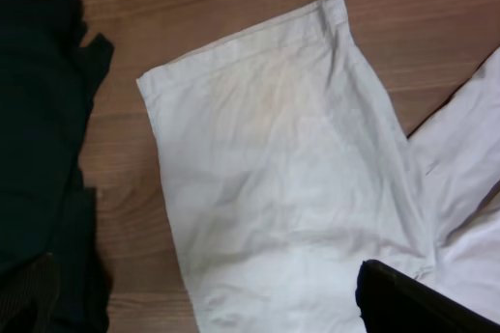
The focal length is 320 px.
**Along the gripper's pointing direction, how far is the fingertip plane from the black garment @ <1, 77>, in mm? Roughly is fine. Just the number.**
290

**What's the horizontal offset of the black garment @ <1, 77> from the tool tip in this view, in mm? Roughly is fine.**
238 left

